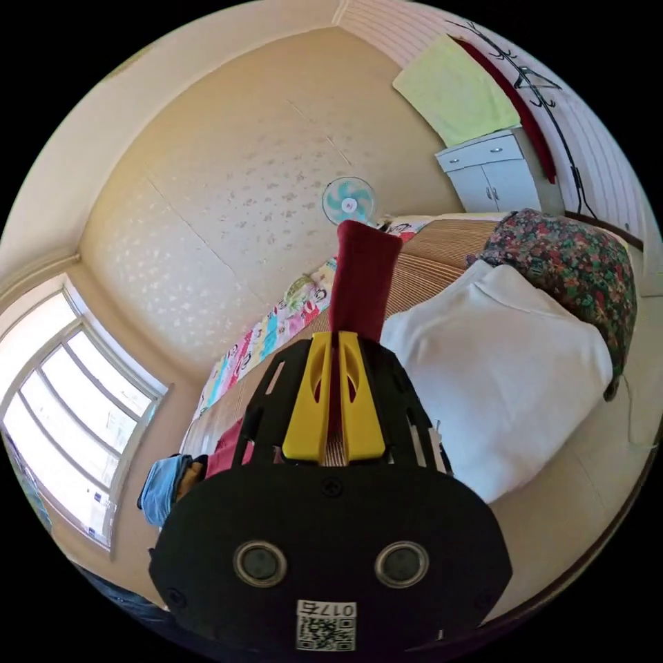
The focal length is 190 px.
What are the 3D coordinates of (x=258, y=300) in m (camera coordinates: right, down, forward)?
(-0.851, -0.458, 2.151)

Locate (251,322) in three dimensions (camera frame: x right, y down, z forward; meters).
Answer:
(-0.992, -0.203, 2.271)

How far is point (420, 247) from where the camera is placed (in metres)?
0.95

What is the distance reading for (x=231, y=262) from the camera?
6.205ft

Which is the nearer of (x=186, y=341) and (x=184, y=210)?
(x=184, y=210)

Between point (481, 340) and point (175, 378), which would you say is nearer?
point (481, 340)

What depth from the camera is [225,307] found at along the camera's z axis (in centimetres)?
212.8

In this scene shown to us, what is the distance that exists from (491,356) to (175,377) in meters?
3.21

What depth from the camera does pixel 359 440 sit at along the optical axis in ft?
0.21

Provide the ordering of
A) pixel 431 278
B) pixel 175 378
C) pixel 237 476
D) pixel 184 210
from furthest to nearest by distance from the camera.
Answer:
pixel 175 378, pixel 184 210, pixel 431 278, pixel 237 476

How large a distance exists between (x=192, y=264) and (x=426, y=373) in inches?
98.02

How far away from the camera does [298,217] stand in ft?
5.85

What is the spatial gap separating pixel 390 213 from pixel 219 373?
8.748ft

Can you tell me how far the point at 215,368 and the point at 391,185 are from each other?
312.7cm

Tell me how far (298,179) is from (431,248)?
5.278ft

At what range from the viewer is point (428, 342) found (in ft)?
1.18

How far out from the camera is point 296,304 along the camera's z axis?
171.3 centimetres

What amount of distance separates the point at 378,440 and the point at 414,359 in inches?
13.20

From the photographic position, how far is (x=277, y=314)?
1967mm

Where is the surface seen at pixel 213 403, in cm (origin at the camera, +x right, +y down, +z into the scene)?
(-108.6, 58.8, 153.5)

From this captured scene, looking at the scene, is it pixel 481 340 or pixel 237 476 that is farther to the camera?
pixel 481 340

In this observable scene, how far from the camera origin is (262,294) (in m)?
2.13

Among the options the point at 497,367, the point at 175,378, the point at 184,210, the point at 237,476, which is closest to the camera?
the point at 237,476
